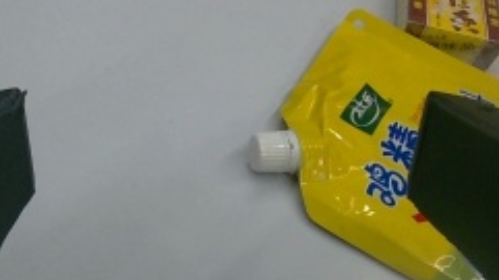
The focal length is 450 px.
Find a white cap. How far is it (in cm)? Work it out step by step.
Position in the image: (274, 150)
Opposite edges: (249, 151), (299, 151)
Apparent size = 299 - 249 = 50 px
Physical size: about 2.4 cm
Depth = focal length * physical size / apparent size = 450 * 2.4 / 50 = 21.6 cm
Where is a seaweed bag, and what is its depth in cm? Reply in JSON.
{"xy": [353, 108], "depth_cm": 24.3}
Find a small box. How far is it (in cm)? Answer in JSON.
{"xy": [450, 15], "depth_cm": 28.3}
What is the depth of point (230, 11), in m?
0.310
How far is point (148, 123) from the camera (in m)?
0.246
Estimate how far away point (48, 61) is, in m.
0.272
